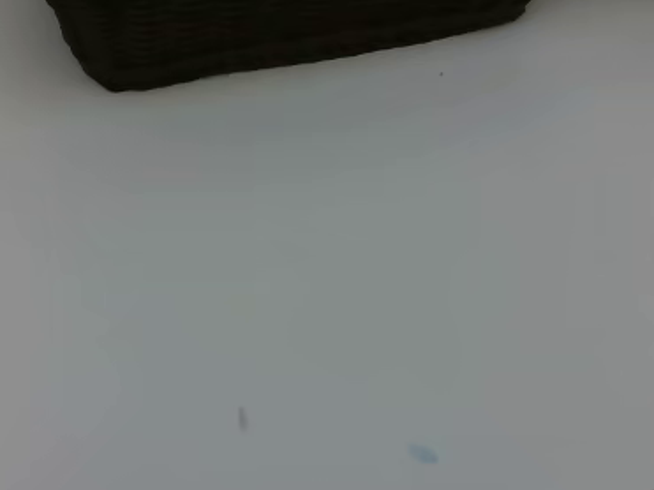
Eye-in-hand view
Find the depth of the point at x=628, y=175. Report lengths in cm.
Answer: 50.6 cm
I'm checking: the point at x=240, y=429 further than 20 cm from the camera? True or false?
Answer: true
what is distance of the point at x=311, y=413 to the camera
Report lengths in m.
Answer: 0.415 m
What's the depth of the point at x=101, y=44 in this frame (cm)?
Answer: 48.8 cm
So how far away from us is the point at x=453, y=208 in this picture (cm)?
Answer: 48.8 cm
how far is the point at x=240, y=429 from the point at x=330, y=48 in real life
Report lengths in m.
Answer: 0.215 m
